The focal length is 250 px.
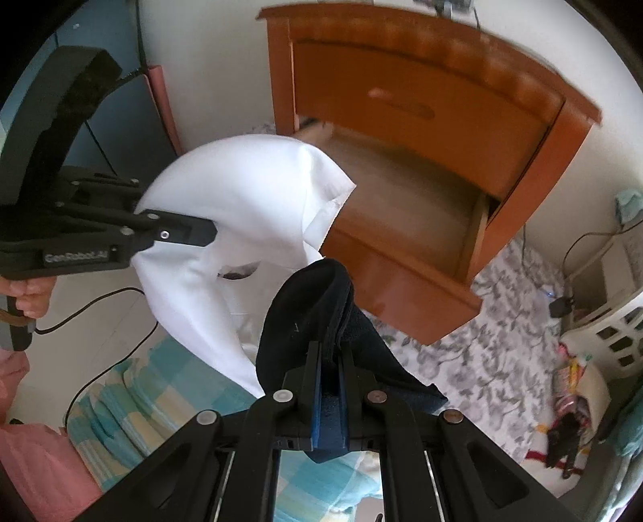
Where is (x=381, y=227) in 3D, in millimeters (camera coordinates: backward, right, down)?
(-377, 88, -89)

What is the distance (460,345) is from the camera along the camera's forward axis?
1.482ft

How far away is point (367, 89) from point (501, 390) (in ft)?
2.036

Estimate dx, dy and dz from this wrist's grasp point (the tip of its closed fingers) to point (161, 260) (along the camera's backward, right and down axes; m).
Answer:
(-0.008, -0.110, -0.051)

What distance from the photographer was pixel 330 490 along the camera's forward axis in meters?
0.211

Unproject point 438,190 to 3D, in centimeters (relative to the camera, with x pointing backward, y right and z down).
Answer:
(-42.0, 22.1, -18.2)

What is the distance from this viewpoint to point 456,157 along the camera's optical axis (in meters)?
0.280

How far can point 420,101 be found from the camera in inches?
9.55

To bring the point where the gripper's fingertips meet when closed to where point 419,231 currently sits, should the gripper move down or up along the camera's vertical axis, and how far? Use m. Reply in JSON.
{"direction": "up", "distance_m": 0.120}

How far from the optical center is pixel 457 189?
16.52 inches

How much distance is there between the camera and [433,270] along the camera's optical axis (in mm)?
226

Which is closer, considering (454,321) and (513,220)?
(454,321)

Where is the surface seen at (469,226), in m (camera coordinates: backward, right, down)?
(-0.376, 0.256, -0.101)

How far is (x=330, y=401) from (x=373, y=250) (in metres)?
0.169

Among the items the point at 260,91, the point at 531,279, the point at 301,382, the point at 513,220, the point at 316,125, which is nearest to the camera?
the point at 301,382

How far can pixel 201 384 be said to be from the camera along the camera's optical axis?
260 mm

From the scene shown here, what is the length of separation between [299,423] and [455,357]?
476 mm

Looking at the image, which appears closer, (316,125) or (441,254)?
(441,254)

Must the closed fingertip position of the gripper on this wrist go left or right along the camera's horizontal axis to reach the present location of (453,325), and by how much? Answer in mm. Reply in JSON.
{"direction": "right", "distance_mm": 147}

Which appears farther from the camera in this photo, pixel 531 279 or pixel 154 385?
pixel 531 279

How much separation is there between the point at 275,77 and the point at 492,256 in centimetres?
48.9

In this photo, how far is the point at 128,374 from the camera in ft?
0.826

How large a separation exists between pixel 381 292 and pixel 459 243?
0.187m

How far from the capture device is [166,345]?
0.283 metres

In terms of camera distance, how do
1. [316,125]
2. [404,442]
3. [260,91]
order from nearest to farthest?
[404,442] → [316,125] → [260,91]

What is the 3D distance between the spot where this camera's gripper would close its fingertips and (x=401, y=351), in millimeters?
365

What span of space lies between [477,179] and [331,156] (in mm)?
289
